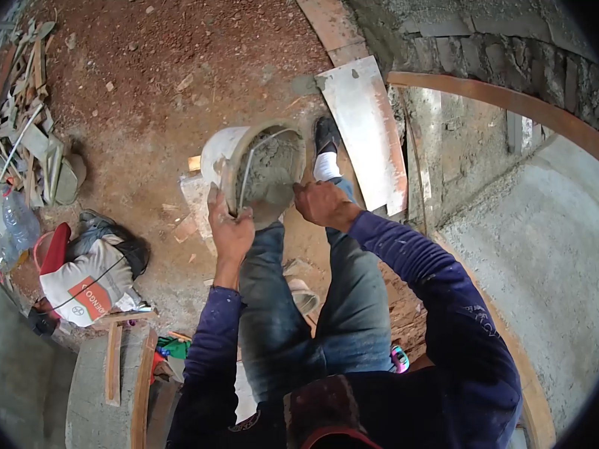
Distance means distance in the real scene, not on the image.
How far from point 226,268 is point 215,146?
0.250 metres

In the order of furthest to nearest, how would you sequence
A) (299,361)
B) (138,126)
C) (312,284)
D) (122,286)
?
(312,284)
(122,286)
(138,126)
(299,361)

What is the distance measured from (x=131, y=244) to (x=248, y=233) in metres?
0.894

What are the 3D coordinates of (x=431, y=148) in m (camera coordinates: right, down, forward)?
(0.687, -0.384, 0.994)

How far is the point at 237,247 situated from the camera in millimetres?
366

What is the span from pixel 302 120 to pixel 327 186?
1.643ft

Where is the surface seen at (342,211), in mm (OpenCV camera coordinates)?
(81, -25, 435)

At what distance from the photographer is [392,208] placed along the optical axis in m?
1.166

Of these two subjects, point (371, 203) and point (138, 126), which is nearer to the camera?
point (138, 126)

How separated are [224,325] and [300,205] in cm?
27.9

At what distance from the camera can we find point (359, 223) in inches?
16.14

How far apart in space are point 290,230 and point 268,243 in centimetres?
41.0

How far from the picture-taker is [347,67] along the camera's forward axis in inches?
26.67

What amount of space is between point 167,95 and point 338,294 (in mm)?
907

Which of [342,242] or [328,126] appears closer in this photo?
[342,242]

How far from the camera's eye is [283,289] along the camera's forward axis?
615 mm

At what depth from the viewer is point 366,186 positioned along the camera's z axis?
105.6 cm

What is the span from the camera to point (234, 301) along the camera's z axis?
0.368 meters

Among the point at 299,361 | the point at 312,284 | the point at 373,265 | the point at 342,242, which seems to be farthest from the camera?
the point at 312,284

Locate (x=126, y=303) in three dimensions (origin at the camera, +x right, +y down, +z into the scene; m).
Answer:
(-1.164, 0.550, 1.173)

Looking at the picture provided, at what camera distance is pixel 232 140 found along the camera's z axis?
42.1cm

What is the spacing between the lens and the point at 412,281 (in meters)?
0.350

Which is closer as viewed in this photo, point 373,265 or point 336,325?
point 336,325
